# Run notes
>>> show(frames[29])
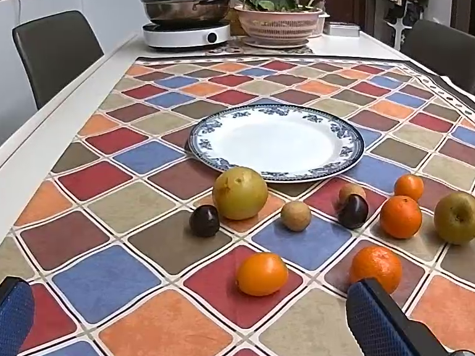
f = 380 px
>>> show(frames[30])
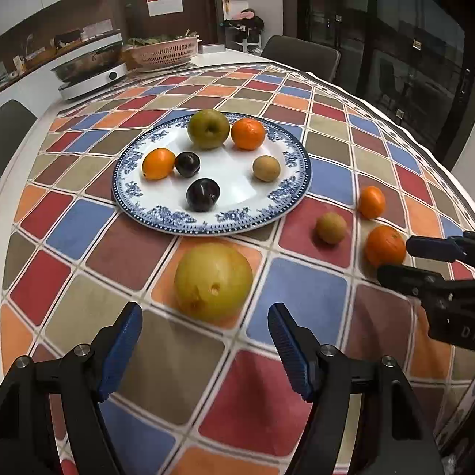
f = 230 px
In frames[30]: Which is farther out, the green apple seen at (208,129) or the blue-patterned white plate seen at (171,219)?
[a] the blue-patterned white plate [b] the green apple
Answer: [b] the green apple
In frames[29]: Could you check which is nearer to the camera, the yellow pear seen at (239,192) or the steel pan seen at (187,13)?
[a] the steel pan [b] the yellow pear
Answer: [b] the yellow pear
